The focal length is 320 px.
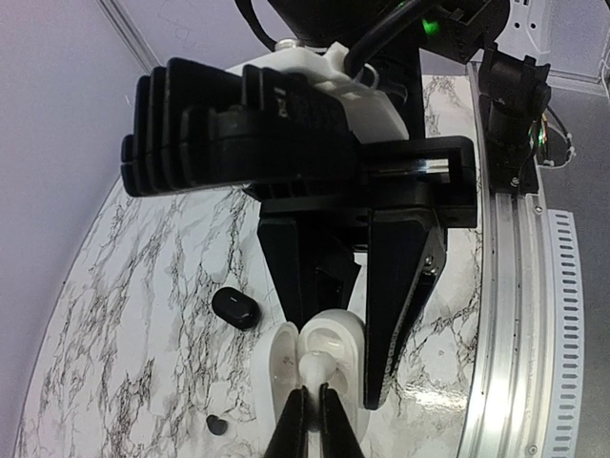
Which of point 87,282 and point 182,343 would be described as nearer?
point 182,343

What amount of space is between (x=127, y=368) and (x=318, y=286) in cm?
39.6

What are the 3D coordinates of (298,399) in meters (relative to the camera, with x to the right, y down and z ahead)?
(-0.003, 0.046, 0.083)

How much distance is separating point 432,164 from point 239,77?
0.077 meters

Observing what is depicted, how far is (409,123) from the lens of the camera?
128mm

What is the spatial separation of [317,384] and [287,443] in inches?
1.25

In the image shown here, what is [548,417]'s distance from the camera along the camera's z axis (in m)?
0.222

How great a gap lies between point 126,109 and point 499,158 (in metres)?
0.775

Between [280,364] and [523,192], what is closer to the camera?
[280,364]

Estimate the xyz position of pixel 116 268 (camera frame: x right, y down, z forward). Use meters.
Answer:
(-0.335, 0.057, 0.486)

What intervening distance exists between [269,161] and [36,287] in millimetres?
702

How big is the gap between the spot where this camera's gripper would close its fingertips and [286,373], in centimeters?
1.7

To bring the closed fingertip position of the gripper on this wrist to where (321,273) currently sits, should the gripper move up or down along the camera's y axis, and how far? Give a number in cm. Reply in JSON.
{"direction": "up", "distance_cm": 3.6}

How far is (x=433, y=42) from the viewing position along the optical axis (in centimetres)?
16.2

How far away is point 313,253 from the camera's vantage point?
132mm

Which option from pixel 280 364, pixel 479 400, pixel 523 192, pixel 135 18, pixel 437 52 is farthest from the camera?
pixel 135 18

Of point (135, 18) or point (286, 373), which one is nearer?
point (286, 373)

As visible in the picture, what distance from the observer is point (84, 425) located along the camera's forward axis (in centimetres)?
35.1

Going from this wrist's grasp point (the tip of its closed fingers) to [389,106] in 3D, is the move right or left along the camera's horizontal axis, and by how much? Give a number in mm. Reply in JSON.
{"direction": "right", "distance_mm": 25}

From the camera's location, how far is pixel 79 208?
0.571 metres

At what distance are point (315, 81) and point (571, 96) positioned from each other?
59.4 centimetres

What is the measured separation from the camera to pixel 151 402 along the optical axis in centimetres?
34.7

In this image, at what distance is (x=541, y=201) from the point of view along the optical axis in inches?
13.16

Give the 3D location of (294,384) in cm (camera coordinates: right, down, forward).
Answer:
(-0.6, 5.5, 11.0)

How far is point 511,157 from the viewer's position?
14.13 inches

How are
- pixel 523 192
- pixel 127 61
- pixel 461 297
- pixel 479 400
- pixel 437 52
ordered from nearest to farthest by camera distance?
pixel 437 52 < pixel 479 400 < pixel 461 297 < pixel 523 192 < pixel 127 61

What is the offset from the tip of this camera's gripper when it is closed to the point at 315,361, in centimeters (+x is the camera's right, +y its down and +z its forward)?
(0.1, -1.2, 0.7)
